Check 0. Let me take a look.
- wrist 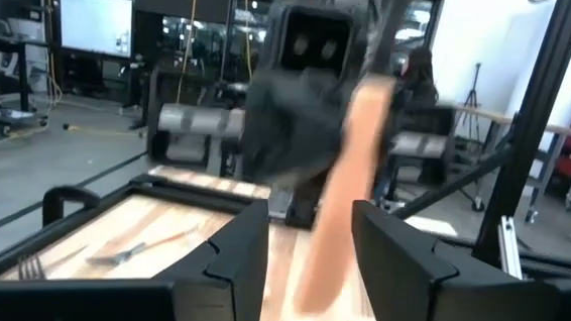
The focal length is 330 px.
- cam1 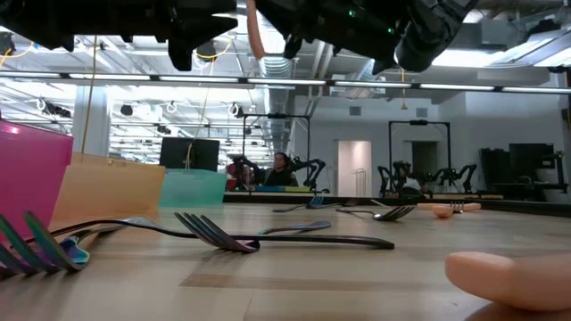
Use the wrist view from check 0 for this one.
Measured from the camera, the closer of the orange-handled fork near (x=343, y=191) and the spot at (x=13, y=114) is the orange-handled fork near (x=343, y=191).
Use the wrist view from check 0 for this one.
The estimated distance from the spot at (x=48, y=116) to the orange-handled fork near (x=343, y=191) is 5.10m.
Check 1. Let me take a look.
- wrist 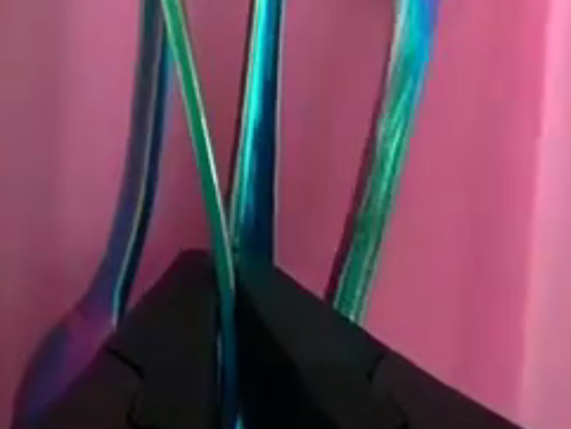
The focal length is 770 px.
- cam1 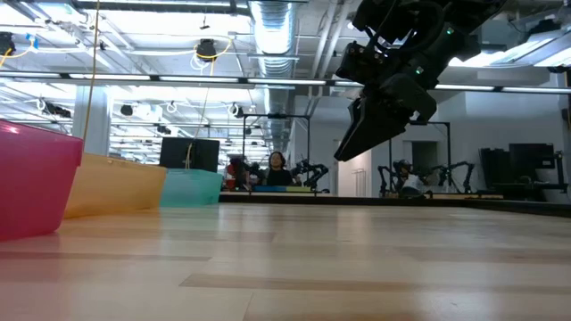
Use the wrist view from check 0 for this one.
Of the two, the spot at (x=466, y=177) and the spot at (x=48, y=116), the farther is the spot at (x=48, y=116).
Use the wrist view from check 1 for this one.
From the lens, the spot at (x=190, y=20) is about 0.10m away.
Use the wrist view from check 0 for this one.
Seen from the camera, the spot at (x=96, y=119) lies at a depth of 4.44m.
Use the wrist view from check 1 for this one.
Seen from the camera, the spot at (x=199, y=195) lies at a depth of 0.11m.
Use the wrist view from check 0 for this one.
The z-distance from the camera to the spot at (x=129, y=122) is 4.53m.
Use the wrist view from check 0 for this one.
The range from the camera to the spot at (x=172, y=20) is 4.44m.
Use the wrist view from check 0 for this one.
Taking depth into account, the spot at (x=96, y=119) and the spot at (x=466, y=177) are 4.88m apart.
